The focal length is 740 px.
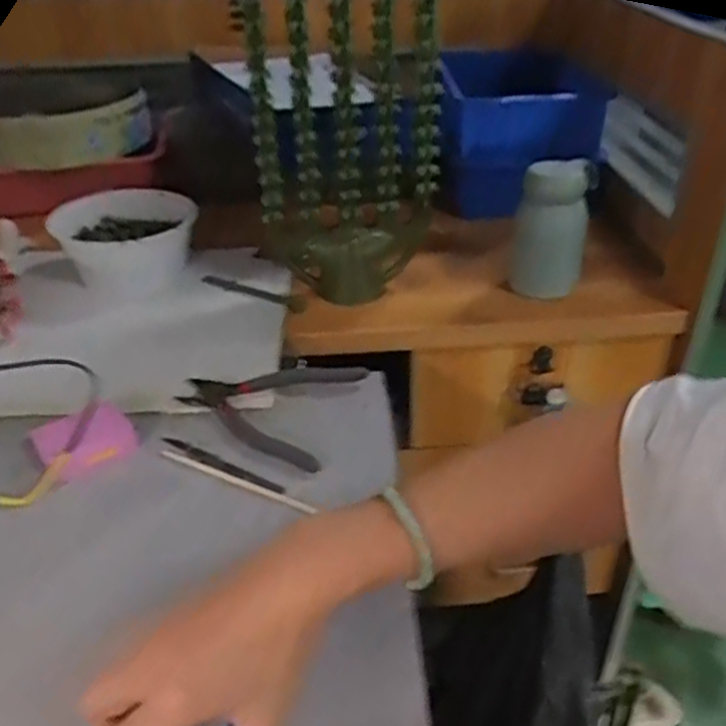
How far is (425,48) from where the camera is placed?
778 millimetres

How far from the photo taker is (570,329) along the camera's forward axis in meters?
0.84

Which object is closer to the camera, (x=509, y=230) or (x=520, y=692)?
(x=520, y=692)

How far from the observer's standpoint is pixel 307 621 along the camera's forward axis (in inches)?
14.54

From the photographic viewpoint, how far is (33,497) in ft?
1.97

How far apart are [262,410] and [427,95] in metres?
0.39

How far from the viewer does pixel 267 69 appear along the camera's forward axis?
809 mm

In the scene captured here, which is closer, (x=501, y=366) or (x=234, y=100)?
(x=501, y=366)

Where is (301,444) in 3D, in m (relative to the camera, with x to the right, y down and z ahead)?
(-0.055, 0.073, 0.659)

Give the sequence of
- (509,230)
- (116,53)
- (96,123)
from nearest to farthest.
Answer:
1. (509,230)
2. (96,123)
3. (116,53)

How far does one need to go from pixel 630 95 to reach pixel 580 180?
0.39 meters

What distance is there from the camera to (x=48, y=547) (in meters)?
0.55

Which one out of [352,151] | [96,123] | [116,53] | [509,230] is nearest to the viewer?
[352,151]

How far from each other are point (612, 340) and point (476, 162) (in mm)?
406

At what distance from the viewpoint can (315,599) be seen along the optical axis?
14.48 inches

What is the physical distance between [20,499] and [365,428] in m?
0.29

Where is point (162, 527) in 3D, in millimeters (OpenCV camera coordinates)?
(-157, 130, 581)

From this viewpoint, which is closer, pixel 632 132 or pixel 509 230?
pixel 509 230

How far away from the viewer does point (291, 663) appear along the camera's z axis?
1.218ft

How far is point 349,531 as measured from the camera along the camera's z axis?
0.38 metres

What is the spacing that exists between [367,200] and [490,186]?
33.5cm

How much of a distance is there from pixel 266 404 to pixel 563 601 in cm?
40.8

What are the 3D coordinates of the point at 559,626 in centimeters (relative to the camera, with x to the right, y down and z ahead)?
(22.1, 29.6, 83.3)
